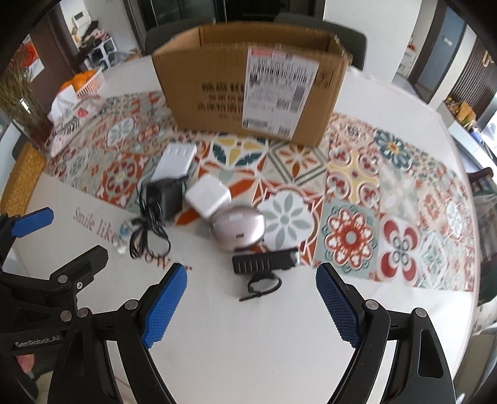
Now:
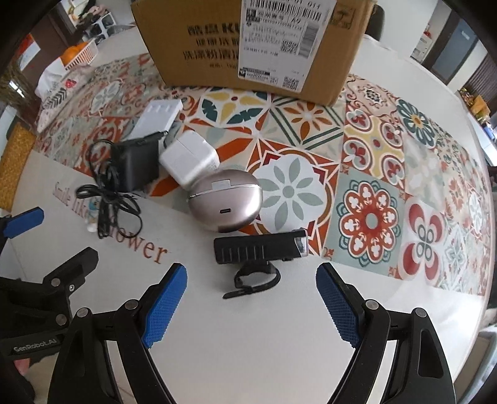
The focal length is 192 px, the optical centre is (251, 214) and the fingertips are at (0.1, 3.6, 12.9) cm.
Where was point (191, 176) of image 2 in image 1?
[211, 210]
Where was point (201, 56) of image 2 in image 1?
[212, 108]
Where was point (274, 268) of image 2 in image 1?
[276, 276]
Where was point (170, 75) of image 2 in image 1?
[184, 120]
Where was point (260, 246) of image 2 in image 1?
[266, 259]
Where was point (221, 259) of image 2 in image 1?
[238, 271]
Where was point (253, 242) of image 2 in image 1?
[261, 256]
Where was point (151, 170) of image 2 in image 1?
[177, 205]
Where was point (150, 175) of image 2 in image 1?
[176, 208]
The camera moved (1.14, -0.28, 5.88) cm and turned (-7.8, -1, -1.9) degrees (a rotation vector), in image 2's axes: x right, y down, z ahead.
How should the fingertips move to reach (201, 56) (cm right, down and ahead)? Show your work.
Match in image 1: (212, 108)
Lens distortion: too large to triangulate
Depth by eye ~ 15.9 cm
Right of the camera ~ -5.8 cm
Down from the camera ~ -18.0 cm
From the fingertips = (right, down, depth) - fingertips = (-5.8, -18.0, 15.9) - (0.1, 3.6, 12.9) = (-5.9, -21.6, 3.0) cm
Is that point where the fingertips would close? no
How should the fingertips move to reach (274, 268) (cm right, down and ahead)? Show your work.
Match in image 1: (276, 276)
Lens distortion: small
With the camera's turn undone = (276, 276) rotated by (7.8, 1, 1.9) degrees = (277, 249)
Shift in y = 249 - 268 = -19 px
Pixels from centre = 249 - 214 = 35 px
Depth = (focal length * move down - pixels from centre * move ahead) / shift = (192 * (-0.28) - 35 * 5.88) / (-19) = (-53.76 - 205.8) / (-19) = -259.56 / (-19) = 13.7 cm
Right of the camera ~ 1.7 cm
Down from the camera ~ 4.1 cm
From the fingertips = (right, down, depth) - fingertips = (1.7, 4.1, 13.7) - (0.1, 3.6, 12.9) = (1.6, 0.5, 0.8) cm
Is that point where the fingertips would close? maybe
